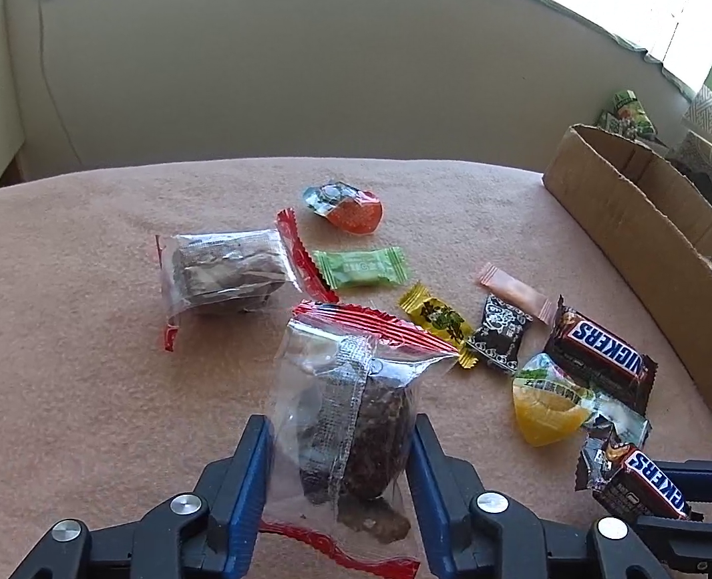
Which of the two, point (598, 553) or point (16, 348), is further from the camera?
Answer: point (16, 348)
Check the photo: how much farther is point (192, 85) than point (522, 247) in cm? Number only.
Answer: 28.5
Point (394, 265) vs point (614, 226): is the first one farther from the camera?
Answer: No.
Please report the distance between the lens and point (182, 411). Report lengths in cm. Number only.
Answer: 14.3
Distance between point (598, 553) and point (522, 247) please
Report lengths in cm. Number only.
Answer: 22.8
Between point (16, 348) and point (614, 226), how far is it in cm? Number only.
Answer: 37.7
If you measured straight from point (394, 265) to point (182, 411) with a ruler, what would you get in cm? Number only.
Answer: 12.9
